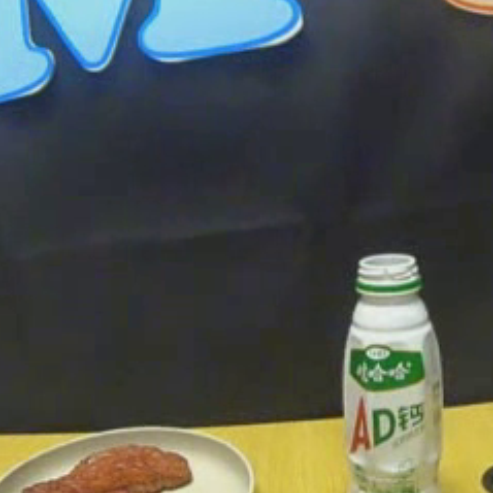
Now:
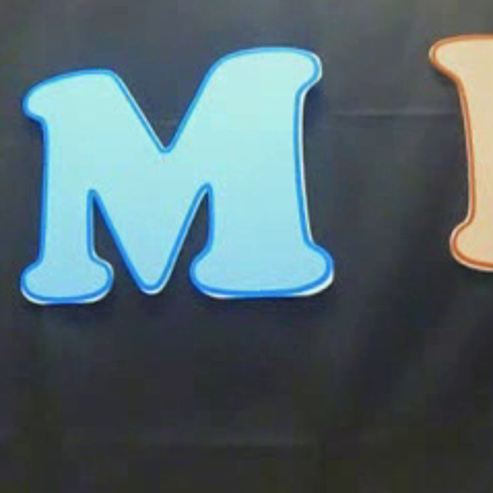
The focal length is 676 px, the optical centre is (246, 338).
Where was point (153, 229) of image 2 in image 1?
[94, 5]
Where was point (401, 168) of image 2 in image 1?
out of view
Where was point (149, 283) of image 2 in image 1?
[93, 60]
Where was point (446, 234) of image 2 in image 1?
out of view
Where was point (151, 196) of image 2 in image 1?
out of view
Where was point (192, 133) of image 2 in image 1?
out of view
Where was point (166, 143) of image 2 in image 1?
out of view
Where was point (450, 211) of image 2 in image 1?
out of view
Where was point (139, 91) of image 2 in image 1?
out of view
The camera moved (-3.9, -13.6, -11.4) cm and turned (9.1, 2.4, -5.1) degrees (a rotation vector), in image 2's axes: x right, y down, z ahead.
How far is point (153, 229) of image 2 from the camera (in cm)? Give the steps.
In image 1: (94, 5)
Lens distortion: too large to triangulate
Depth by eye ≈ 69.5 cm
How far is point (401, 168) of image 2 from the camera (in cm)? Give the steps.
In image 1: out of view, so can't triangulate
Depth by eye ≈ 67.4 cm
